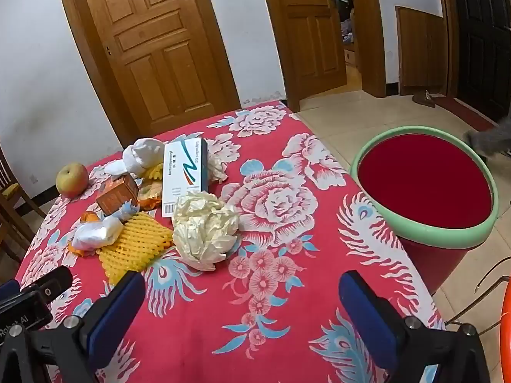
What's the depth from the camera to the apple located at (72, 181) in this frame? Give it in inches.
14.2
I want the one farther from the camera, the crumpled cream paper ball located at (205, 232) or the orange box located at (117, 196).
orange box
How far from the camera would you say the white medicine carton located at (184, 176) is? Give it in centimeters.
25.1
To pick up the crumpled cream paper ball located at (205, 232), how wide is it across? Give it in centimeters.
6.1
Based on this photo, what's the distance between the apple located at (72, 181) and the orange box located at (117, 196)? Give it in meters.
0.186
